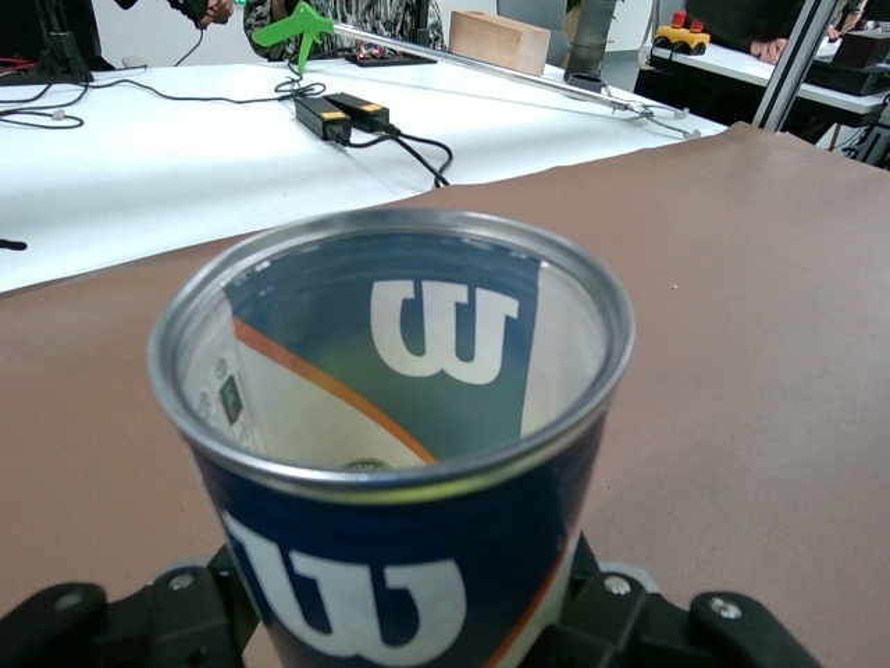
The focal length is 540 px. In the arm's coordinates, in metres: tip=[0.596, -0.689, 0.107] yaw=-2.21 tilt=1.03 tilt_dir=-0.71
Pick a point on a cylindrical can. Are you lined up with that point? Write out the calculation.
Cylindrical can: pixel (384, 382)
Going straight down, the gripper lands at: (415, 543)
Error right in the picture ≈ -0.013 m
Error up in the picture ≈ 0.012 m
Picture right, in the arm's axes = (cos(yaw), sin(yaw)) = (cos(-2.21), sin(-2.21)) = (-0.597, -0.803)
Picture up, in the arm's axes = (-sin(yaw), cos(yaw)) = (0.803, -0.597)
Move = error right · picture right + error up · picture up = -0.013 · (-0.597, -0.803) + 0.012 · (0.803, -0.597) = (0.017, 0.003) m
Goal = tip + move = (0.596, -0.689) + (0.017, 0.003) = (0.613, -0.686) m
Length of the move = √(0.017² + 0.003²) = 0.017 m
Lined up (within 0.02 m)? 0.017 < 0.02, so yes
